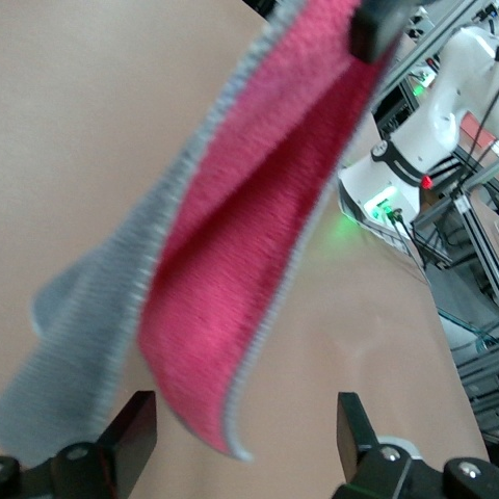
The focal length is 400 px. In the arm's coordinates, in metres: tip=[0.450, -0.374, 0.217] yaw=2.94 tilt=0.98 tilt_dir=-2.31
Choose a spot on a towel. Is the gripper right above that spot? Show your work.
Towel: at (189, 278)
Going straight down, the gripper lands at: (85, 493)
Gap right in the image ≈ -0.047 m (measured parallel to the ground, though from here the point appears right of the landing spot)
Gap up in the image ≈ 0.023 m
Image right, in the arm's axes = (cos(yaw), sin(yaw)) = (cos(2.94), sin(2.94)) = (-0.980, 0.200)
Image up, in the arm's axes = (-sin(yaw), cos(yaw)) = (-0.200, -0.980)
Move = gap right × image right + gap up × image up = -0.047 × (-0.980, 0.200) + 0.023 × (-0.200, -0.980) = (0.041, -0.032) m
Target = tip + move = (0.450, -0.374) + (0.041, -0.032) = (0.491, -0.406) m
Distance to move = √(0.041² + (-0.032)²) = 0.052 m
Lined up (within 0.02 m)? 0.052 ≥ 0.02, so no
